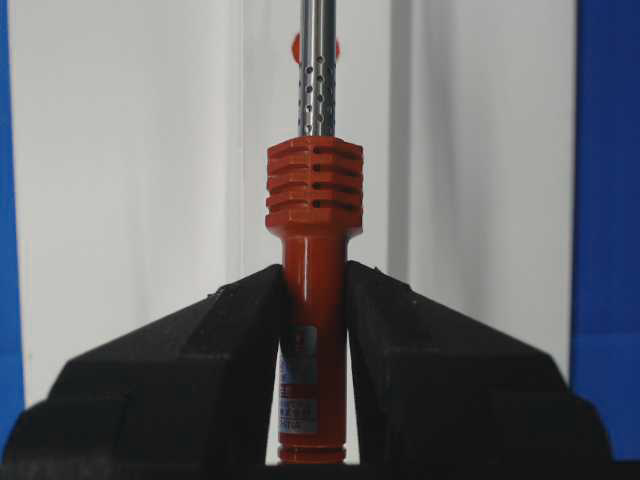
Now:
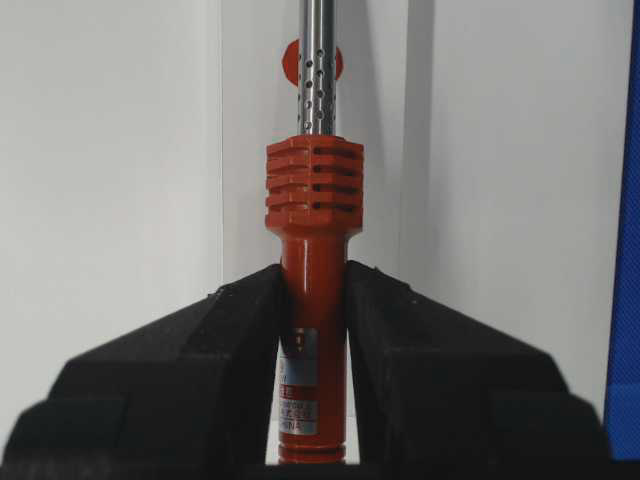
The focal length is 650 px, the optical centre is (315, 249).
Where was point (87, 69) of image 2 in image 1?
[134, 61]
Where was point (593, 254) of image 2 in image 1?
[553, 218]
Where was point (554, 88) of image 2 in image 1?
[516, 79]
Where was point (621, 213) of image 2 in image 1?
[575, 184]
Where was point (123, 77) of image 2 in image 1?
[163, 68]
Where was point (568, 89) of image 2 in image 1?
[527, 80]
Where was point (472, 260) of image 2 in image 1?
[451, 222]
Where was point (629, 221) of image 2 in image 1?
[582, 191]
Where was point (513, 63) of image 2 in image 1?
[481, 59]
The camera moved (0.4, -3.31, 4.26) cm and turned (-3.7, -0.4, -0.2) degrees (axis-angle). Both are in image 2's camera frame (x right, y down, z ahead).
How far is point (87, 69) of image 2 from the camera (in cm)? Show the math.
Same point in image 1: (134, 61)
Lens distortion: small
With the camera's turn undone = (134, 61) rotated by (3.7, 0.4, 0.2) degrees = (136, 14)
Disparity in y = 14 - 69 = -55 px
Pixels from centre = 14 - 249 = -235 px
Depth = (focal length * move down - pixels from centre * move ahead) / disparity = (650 * (-3.31) - (-235) * 4.26) / (-55) = (-2151.5 - (-1001.1)) / (-55) = -1150.4 / (-55) = 20.9 cm
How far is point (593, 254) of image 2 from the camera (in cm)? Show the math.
Same point in image 1: (553, 218)
Lens distortion: small
With the camera's turn undone = (553, 218) rotated by (3.7, 0.4, 0.2) degrees = (560, 176)
Disparity in y = 176 - 254 = -78 px
Pixels from centre = 176 - 249 = -73 px
Depth = (focal length * move down - pixels from centre * move ahead) / disparity = (650 * (-3.31) - (-73) * 4.26) / (-78) = (-2151.5 - (-310.98)) / (-78) = -1840.52 / (-78) = 23.6 cm
